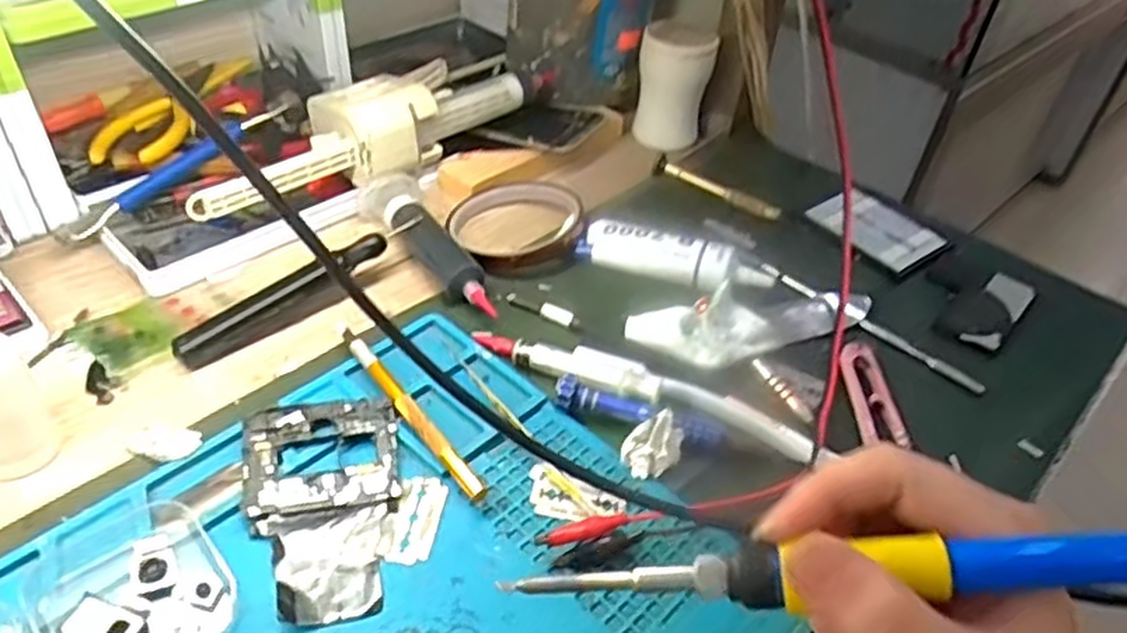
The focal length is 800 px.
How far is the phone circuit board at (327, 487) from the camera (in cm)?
35.8
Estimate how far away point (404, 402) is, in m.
0.380
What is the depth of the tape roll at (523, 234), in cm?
50.7
